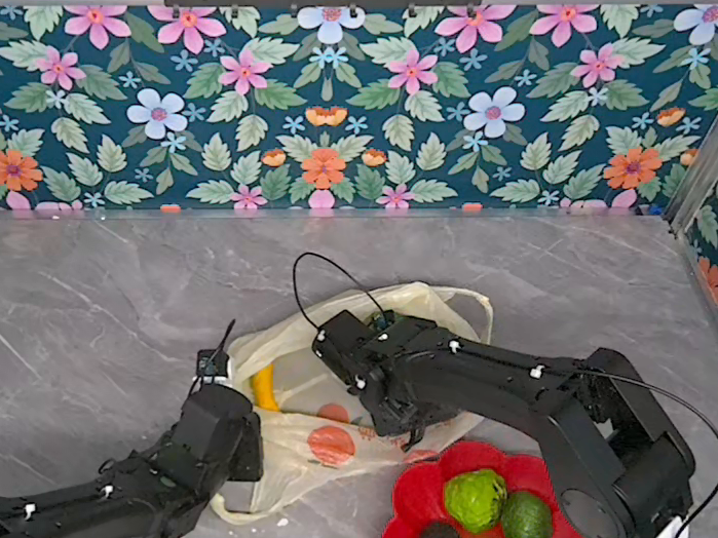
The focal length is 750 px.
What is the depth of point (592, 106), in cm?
112.0
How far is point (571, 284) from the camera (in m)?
1.151
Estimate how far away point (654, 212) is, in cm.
125.7
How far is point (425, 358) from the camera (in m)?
0.699
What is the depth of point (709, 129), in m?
1.144
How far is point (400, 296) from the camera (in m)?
0.976
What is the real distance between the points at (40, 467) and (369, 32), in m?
0.719
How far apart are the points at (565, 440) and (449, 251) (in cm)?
67.0
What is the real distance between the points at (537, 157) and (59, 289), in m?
0.775
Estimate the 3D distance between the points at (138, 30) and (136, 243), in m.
0.337
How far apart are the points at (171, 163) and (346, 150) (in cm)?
27.9
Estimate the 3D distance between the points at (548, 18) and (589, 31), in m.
0.063
